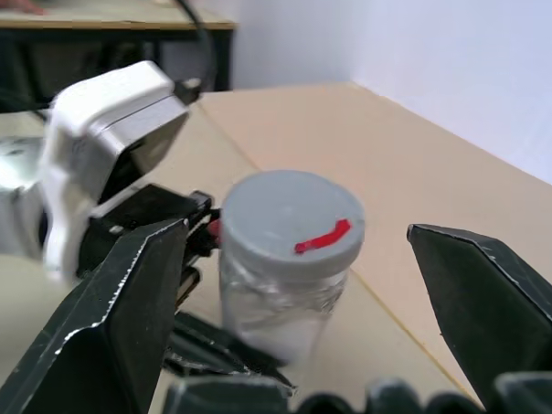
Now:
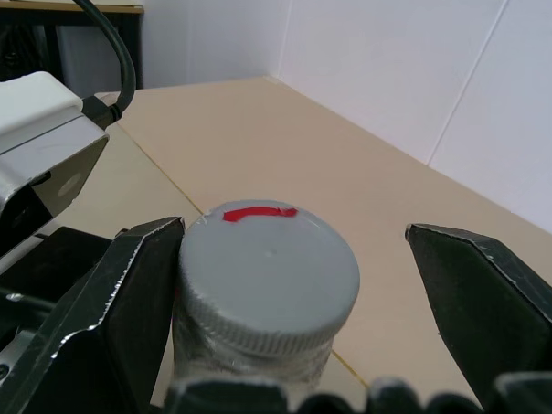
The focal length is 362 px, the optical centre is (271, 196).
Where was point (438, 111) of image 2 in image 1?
[534, 114]
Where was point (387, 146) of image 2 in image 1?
[474, 153]
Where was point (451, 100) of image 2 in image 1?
[551, 102]
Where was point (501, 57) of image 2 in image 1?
out of view
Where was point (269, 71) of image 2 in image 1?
[351, 77]
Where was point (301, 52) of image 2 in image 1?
[384, 57]
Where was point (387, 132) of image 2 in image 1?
[474, 137]
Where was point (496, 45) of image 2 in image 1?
out of view
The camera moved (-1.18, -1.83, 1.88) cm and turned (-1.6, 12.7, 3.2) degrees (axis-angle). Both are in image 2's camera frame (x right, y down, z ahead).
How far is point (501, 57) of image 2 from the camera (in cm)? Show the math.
Same point in image 1: out of view, so can't triangulate
Estimated depth ≈ 52.2 cm
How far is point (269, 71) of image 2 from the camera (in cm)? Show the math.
Same point in image 1: (351, 77)
Lens distortion: small
With the camera's turn undone = (351, 77) rotated by (1.6, -12.7, -3.2) degrees = (263, 66)
Shift in x = 263 − 269 = -6 px, too small to triangulate
Estimated depth ≈ 85.1 cm
